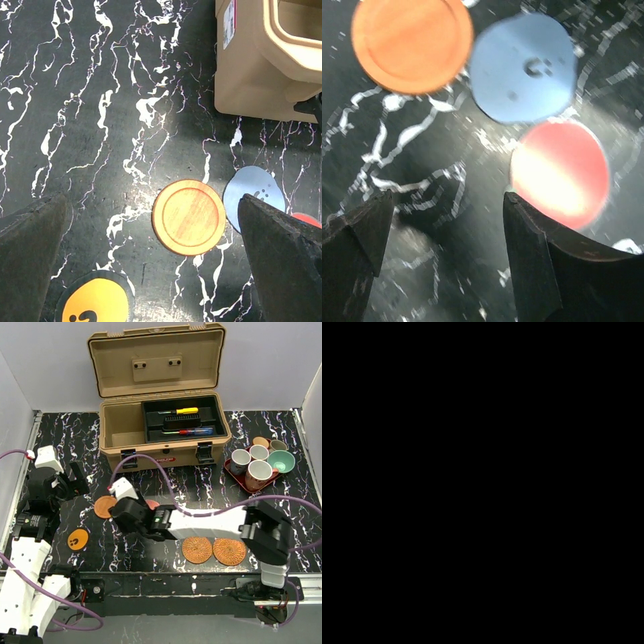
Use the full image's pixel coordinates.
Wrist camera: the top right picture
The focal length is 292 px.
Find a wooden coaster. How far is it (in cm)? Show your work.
Pixel: (412, 43)
Edges: (353, 47), (471, 47)
Size in the image = 471 - 353 = 118 px
True size ≈ 8.8 cm
Distance = focal length * true size / size in the image = 292 * 8.8 / 118 = 21.8 cm
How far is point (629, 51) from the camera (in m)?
0.23
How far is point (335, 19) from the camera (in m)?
0.22
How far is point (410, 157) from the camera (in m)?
0.22
